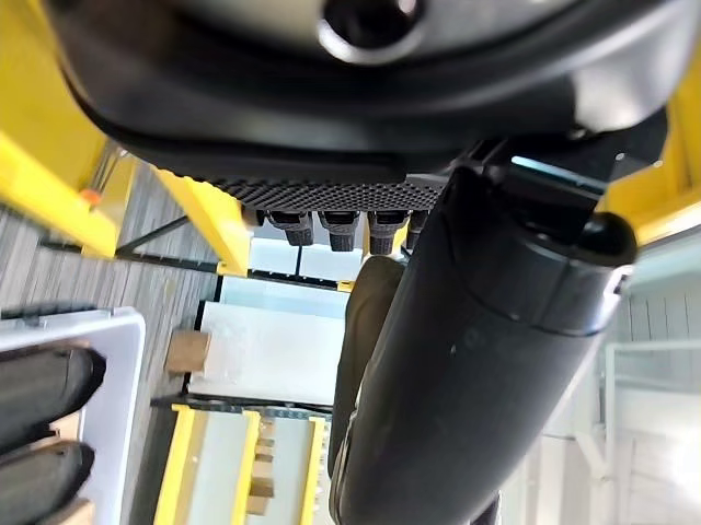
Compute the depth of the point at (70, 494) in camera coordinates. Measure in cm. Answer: approximately 58.6 cm
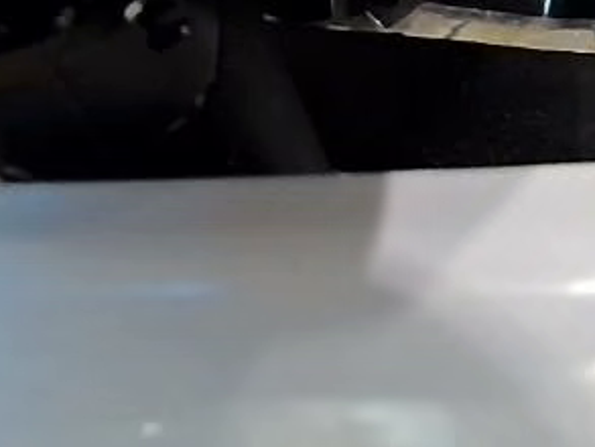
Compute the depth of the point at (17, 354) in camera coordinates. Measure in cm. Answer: approximately 5.3 cm
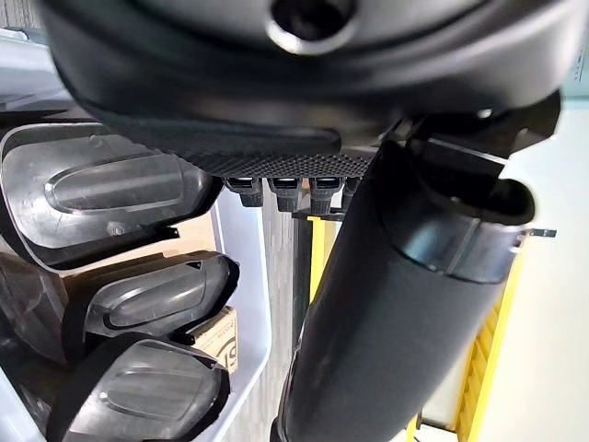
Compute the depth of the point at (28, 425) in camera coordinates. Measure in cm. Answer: approximately 21.5 cm
